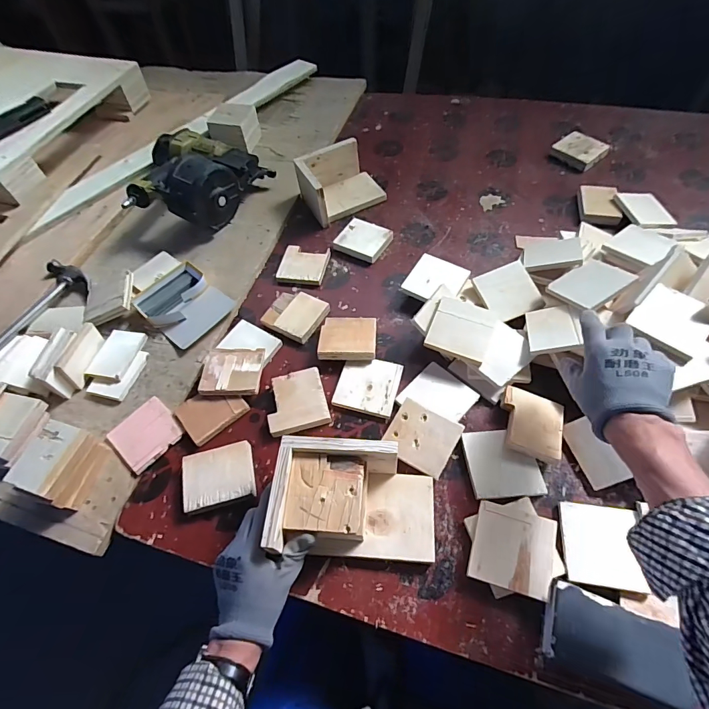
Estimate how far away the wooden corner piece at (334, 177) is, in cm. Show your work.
Edge pixels: (306, 203), (370, 174)
True size ≈ 14.9 cm
Apparent size = √((370 − 306)² + (203 − 174)²) = 70 px
Focal length ≈ 410 px
Depth = focal length × true size / apparent size = 410 × 14.9 / 70 = 87.3 cm
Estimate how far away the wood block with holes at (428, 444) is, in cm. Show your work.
Edge pixels: (391, 421), (452, 453)
True size ≈ 9.7 cm
Apparent size = √((452 − 391)² + (453 − 421)²) = 69 px
Depth = focal length × true size / apparent size = 410 × 9.7 / 69 = 57.6 cm
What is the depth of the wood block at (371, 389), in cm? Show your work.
Edge pixels: (339, 378), (397, 393)
True size ≈ 9.3 cm
Apparent size = √((397 − 339)² + (393 − 378)²) = 60 px
Depth = focal length × true size / apparent size = 410 × 9.3 / 60 = 63.6 cm
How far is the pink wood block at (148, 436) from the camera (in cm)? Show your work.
Edge pixels: (120, 457), (172, 413)
True size ≈ 10.2 cm
Apparent size = √((172 − 120)² + (457 − 413)²) = 68 px
Depth = focal length × true size / apparent size = 410 × 10.2 / 68 = 61.5 cm
